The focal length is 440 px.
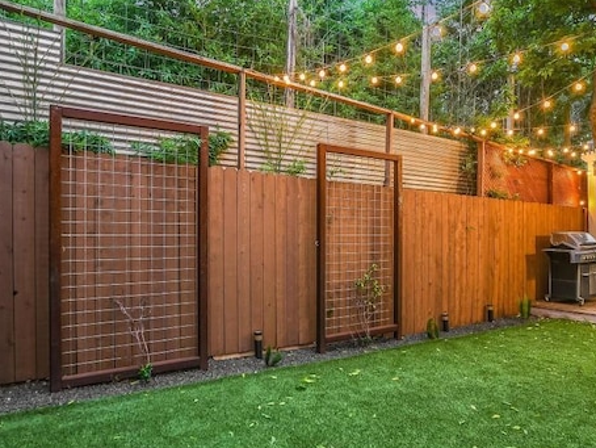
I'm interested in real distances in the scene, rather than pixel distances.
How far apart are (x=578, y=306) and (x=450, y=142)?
2903mm

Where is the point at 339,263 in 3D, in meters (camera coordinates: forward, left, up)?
(4.43, -0.42, -0.40)

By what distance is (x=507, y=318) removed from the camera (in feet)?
19.4

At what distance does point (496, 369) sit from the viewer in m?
3.58

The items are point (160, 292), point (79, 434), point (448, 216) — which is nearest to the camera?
point (79, 434)

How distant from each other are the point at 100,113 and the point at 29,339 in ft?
5.31

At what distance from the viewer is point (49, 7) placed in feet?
16.2

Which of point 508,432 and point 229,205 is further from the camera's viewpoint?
point 229,205

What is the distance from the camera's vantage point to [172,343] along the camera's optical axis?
11.5ft

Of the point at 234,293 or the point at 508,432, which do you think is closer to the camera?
the point at 508,432

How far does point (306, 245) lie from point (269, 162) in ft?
4.06

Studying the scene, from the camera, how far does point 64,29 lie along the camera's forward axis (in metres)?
4.22

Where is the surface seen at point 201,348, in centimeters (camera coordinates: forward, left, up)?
(349, 76, -99)

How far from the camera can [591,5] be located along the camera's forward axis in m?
6.23

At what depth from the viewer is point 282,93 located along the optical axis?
5723 millimetres

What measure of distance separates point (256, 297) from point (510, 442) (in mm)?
2308

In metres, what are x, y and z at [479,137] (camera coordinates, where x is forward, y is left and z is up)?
(6.44, -2.67, 1.27)

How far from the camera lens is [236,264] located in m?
3.88

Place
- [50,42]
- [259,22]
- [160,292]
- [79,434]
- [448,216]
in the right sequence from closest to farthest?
[79,434] → [160,292] → [50,42] → [448,216] → [259,22]

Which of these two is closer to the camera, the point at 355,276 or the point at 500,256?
the point at 355,276

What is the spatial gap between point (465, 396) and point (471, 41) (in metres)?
8.79

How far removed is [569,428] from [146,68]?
5.19 meters

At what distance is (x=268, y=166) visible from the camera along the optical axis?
16.3ft
